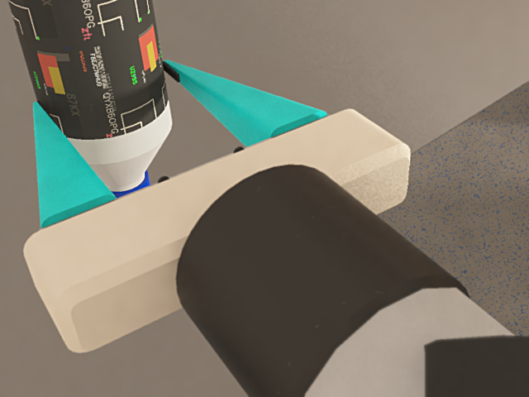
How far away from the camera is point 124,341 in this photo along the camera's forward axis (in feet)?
5.171

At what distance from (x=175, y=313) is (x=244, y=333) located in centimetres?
141.1

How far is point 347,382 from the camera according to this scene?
17.7cm

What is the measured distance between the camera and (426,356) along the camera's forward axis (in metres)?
0.170

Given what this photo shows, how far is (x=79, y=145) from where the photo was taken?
35.1cm

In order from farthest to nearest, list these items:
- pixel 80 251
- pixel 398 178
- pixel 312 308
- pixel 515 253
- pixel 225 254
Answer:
pixel 515 253 > pixel 398 178 > pixel 80 251 > pixel 225 254 > pixel 312 308

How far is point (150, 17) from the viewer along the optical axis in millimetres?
337

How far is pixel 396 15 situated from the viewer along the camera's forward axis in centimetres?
178.8

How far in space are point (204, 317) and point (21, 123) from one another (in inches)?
68.44

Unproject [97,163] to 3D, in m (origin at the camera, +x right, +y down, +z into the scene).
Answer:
(-0.086, -0.018, 0.357)

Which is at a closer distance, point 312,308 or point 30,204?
point 312,308

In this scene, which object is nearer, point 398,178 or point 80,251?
point 80,251

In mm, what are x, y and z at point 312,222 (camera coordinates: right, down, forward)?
(14, 7, 210)

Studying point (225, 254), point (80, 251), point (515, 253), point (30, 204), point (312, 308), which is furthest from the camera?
point (30, 204)

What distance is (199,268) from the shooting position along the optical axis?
22.3cm

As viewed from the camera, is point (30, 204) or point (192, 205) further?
point (30, 204)

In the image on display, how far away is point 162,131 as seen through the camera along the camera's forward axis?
1.209 ft

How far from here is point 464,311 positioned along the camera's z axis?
18.7 centimetres

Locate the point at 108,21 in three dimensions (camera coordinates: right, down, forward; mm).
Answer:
(-70, -80, 315)

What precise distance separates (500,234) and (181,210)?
1.446ft

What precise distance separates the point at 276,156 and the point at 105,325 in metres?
0.092

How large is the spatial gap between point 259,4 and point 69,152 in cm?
164.3

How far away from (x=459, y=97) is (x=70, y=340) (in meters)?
1.569
